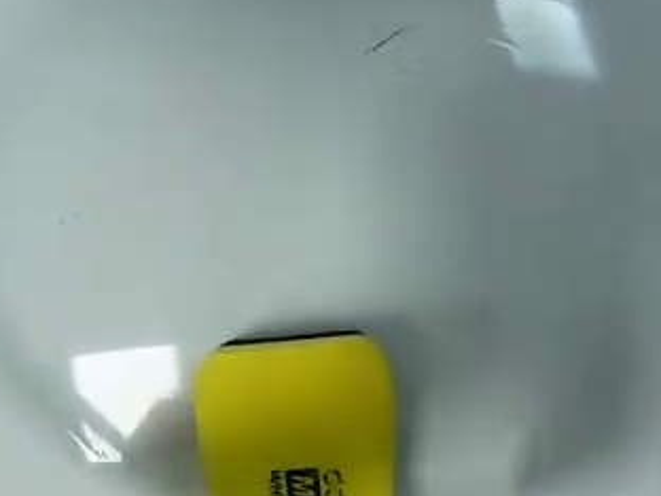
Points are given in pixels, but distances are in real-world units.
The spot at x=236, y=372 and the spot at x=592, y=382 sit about 0.12m from each other.
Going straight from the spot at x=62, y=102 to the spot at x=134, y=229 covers 0.06m.
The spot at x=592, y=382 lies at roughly 0.13m from the camera.
